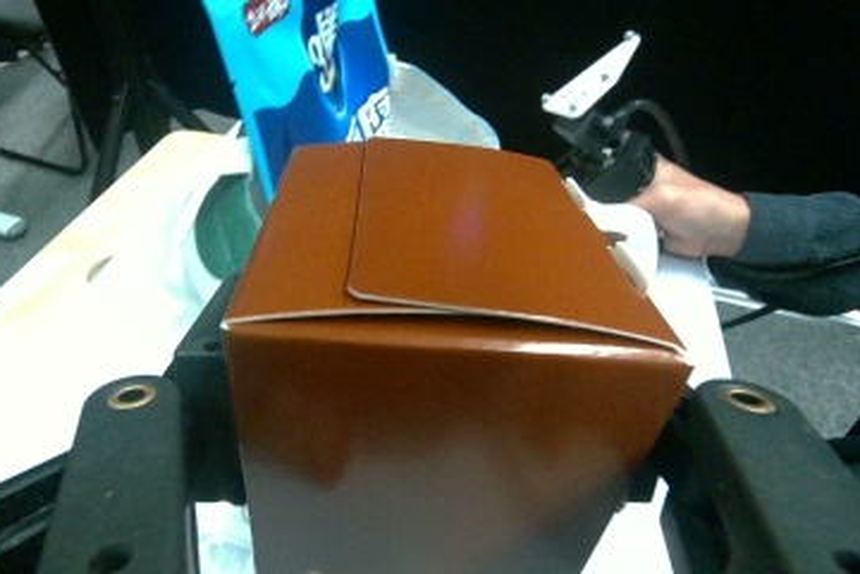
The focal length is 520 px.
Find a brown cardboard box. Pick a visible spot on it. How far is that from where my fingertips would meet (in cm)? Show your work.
Where the fingertips would meet: at (402, 322), depth ≈ 11.4 cm
Brown cardboard box: at (457, 364), depth ≈ 6.3 cm
Ahead = object depth − fingertip depth = 6.3 − 11.4 = -5.1 cm
Right of the fingertips ≈ 0.2 cm
Down from the fingertips ≈ 0.2 cm
Distance = √(ahead² + right² + down²) = √((-5.1)² + 0.2² + 0.2²) = 5.1 cm
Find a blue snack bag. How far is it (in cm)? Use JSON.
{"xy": [304, 46], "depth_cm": 24.4}
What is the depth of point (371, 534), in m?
0.083
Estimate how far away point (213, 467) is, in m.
0.082
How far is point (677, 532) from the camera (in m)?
0.072
